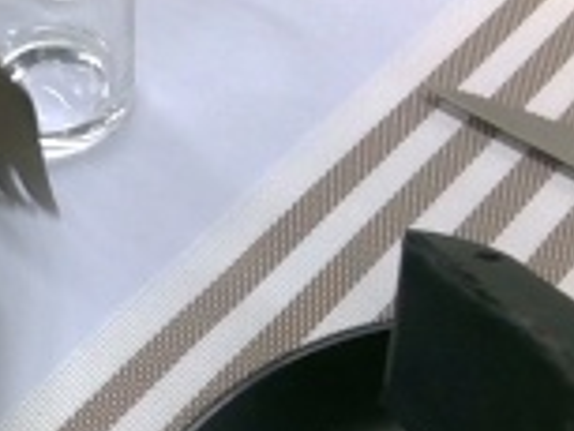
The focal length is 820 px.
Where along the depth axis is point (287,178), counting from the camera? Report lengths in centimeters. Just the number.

29.4

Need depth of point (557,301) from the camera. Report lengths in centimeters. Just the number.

9.3

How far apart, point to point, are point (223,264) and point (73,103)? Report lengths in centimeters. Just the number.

7.4

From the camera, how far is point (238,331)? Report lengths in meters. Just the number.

0.257

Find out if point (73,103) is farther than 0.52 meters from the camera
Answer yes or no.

No.

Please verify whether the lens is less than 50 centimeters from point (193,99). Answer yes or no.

Yes.

